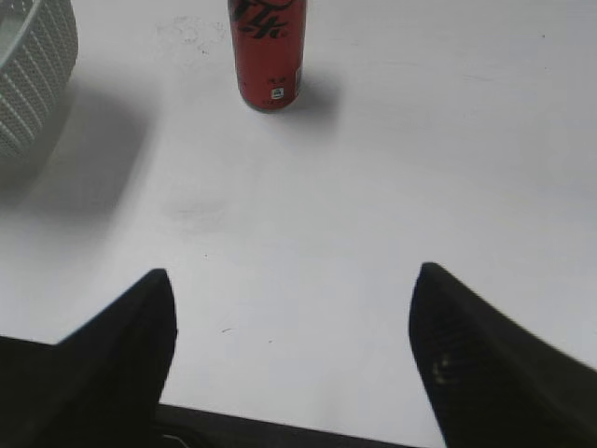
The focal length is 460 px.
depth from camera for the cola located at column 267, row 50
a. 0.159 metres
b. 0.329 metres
b. 0.329 metres
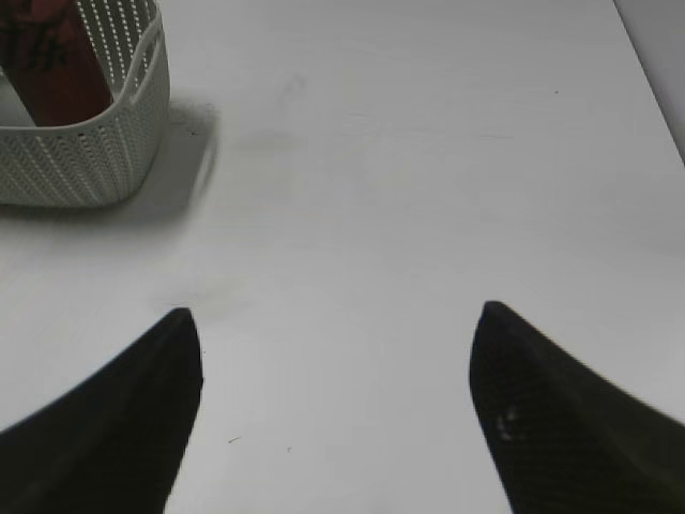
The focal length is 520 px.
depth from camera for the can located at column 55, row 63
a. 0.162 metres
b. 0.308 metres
b. 0.308 metres
